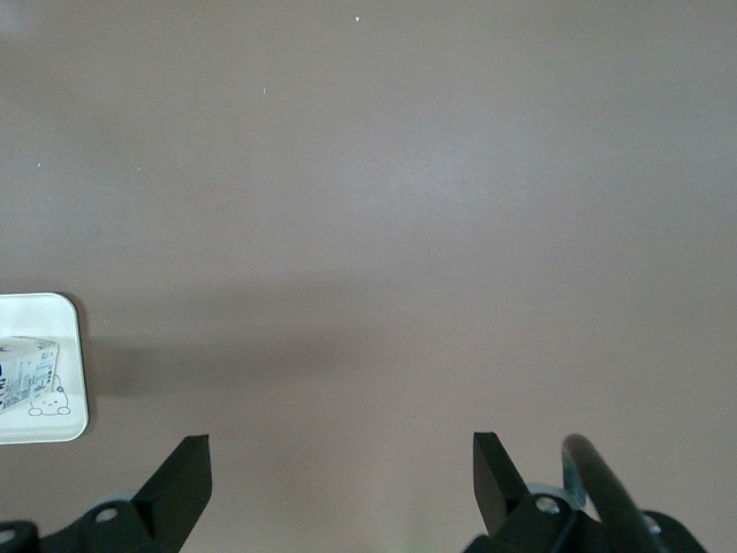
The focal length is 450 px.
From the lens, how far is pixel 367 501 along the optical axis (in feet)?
2.23

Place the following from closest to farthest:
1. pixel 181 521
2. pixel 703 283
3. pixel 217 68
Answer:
pixel 181 521
pixel 217 68
pixel 703 283

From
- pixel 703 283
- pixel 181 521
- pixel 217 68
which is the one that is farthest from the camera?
pixel 703 283

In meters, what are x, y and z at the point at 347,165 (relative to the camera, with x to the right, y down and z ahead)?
(-0.033, -0.156, 0.614)

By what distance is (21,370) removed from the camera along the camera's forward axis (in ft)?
1.91

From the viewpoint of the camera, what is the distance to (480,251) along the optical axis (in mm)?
632

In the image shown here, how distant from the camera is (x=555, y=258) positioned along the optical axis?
634 mm

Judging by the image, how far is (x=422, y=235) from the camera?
628 mm

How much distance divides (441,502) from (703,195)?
1.937ft

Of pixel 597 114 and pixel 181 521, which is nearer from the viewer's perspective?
pixel 181 521

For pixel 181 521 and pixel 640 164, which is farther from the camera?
pixel 640 164

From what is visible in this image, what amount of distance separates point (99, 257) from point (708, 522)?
1.00 metres

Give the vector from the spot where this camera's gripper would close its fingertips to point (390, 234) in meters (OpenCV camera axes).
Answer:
(0.038, -0.121, 0.463)

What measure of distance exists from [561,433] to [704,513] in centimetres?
26.7

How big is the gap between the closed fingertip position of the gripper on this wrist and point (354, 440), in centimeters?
53.4

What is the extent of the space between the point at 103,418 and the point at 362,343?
0.40 metres

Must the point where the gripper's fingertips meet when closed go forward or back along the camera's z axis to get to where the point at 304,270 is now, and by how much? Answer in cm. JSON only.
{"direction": "forward", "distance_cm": 46.8}

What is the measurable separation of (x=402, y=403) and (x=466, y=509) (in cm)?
20.1

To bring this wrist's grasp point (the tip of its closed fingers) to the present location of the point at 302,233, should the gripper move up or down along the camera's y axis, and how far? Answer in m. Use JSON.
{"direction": "up", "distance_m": 0.123}

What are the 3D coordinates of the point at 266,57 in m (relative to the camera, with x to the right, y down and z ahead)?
(-0.141, -0.297, 0.594)

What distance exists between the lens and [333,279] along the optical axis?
634mm

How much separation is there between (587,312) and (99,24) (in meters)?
0.78

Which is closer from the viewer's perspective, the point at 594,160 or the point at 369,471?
the point at 594,160

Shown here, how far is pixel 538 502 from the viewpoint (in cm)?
10.5

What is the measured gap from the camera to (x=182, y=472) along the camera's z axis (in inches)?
4.98

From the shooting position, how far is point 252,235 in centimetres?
62.4

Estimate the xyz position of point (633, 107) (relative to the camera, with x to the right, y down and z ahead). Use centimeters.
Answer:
(36.3, -23.6, 61.0)
